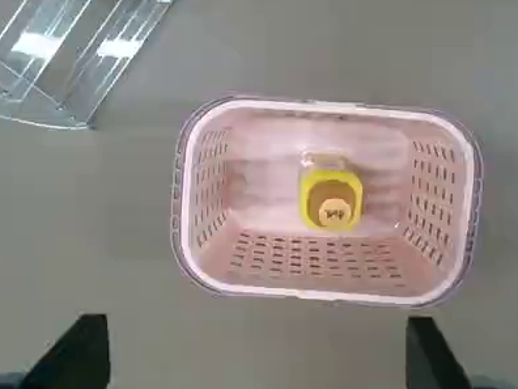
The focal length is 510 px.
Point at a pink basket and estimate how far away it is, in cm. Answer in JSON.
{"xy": [242, 242], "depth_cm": 62.4}
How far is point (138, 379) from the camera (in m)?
0.702
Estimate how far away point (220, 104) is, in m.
0.488
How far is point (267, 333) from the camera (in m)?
0.693
